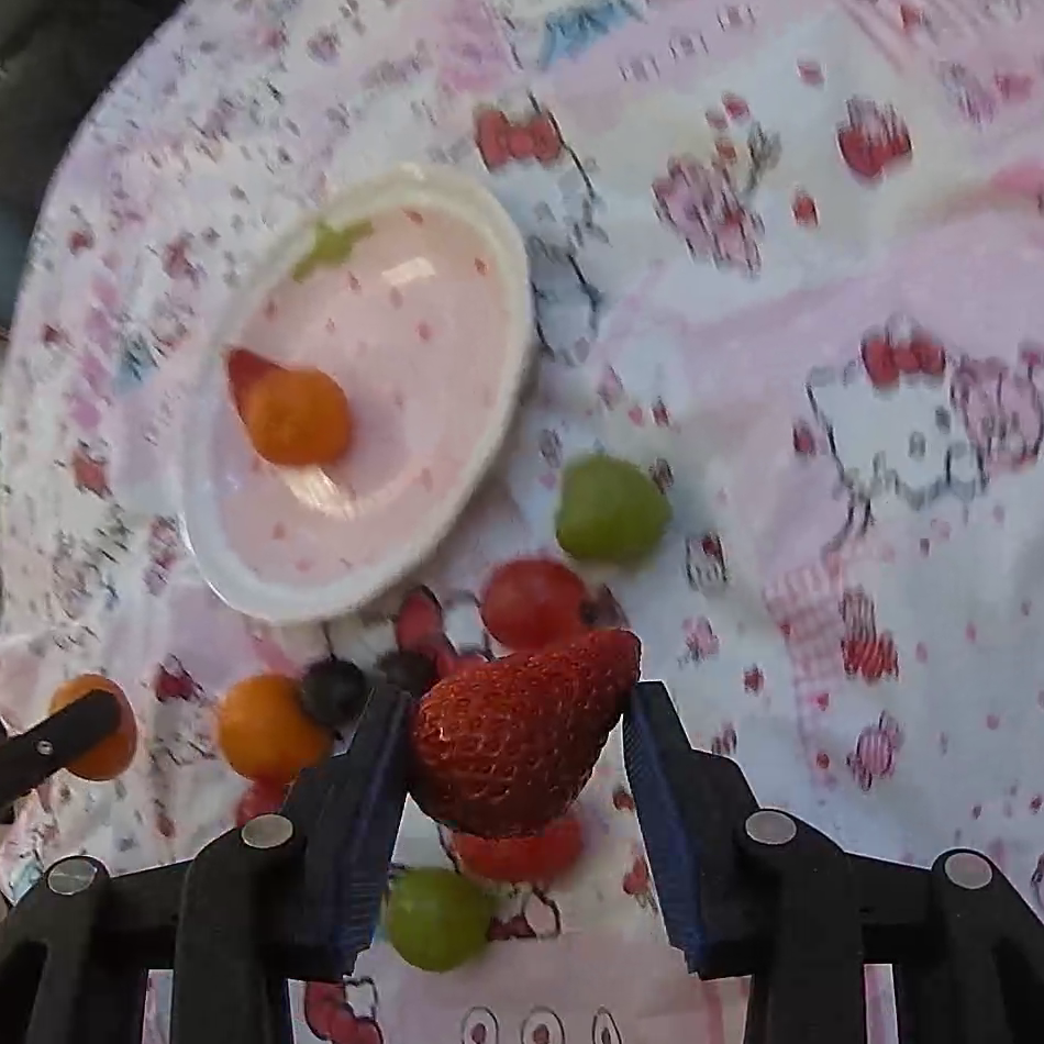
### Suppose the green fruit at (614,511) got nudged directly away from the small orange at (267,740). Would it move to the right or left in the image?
Right.

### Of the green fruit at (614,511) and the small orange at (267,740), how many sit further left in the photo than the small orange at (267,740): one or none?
None.

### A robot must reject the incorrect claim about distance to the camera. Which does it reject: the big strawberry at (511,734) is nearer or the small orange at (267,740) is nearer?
The small orange is nearer.

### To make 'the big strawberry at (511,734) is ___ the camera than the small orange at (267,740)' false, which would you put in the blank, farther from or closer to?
Farther from.

